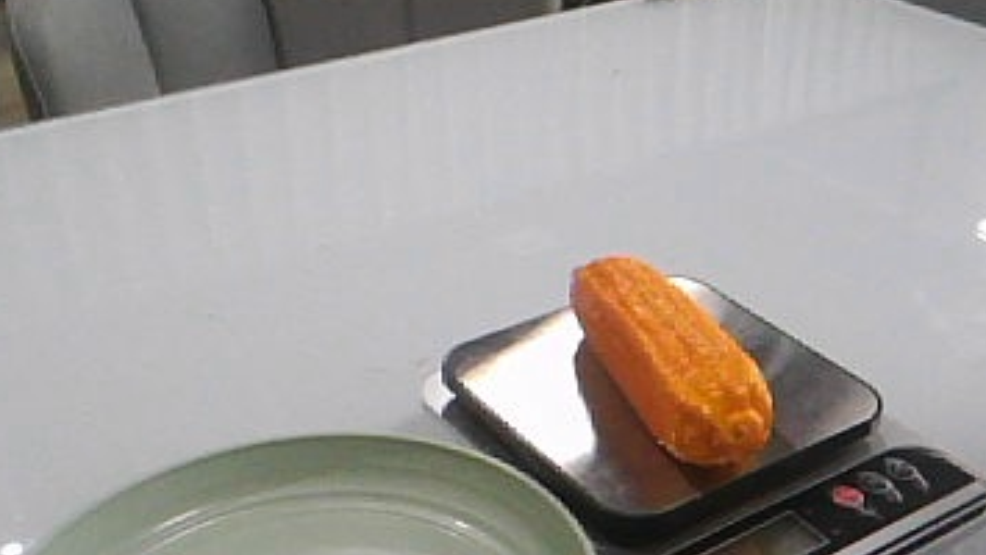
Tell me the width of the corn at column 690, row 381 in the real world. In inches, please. The estimated width of the corn at column 690, row 381 is 1.7 in.
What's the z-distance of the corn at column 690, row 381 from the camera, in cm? The distance from the camera to the corn at column 690, row 381 is 48.1 cm.
